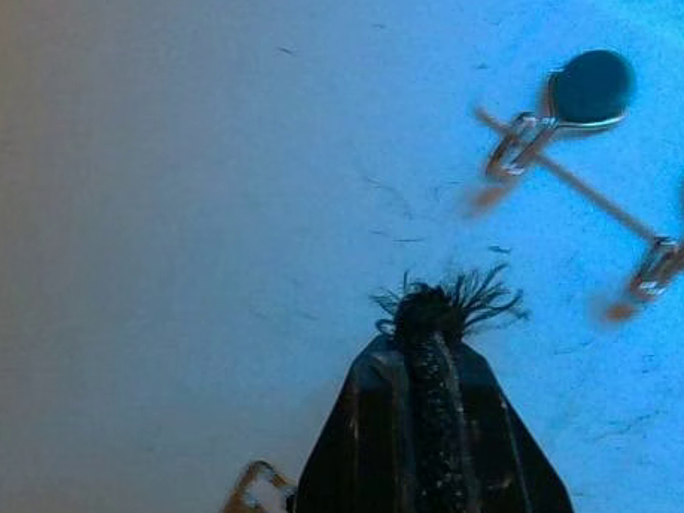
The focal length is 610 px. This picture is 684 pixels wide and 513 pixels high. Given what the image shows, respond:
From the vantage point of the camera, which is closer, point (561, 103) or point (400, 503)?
point (400, 503)

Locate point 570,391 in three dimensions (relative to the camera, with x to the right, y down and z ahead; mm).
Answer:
(49, 29, 129)

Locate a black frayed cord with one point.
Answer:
(432, 328)

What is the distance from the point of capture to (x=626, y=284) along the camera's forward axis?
132 mm

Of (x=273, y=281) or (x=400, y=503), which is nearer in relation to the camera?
(x=400, y=503)

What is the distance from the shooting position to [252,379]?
6.51 inches

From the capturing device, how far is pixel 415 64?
0.18m

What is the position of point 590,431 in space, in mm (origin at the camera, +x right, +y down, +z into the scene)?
(53, 37, 126)

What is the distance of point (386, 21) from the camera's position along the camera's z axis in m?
0.19

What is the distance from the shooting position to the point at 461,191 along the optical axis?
0.15 m

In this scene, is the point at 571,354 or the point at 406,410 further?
the point at 571,354

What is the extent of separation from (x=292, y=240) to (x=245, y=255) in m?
0.02

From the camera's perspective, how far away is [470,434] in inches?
2.99

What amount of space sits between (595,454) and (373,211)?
0.08 meters

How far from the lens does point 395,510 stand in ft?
0.22

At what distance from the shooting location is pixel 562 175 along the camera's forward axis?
0.476 feet

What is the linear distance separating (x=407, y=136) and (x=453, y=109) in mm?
14

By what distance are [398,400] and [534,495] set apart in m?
0.02
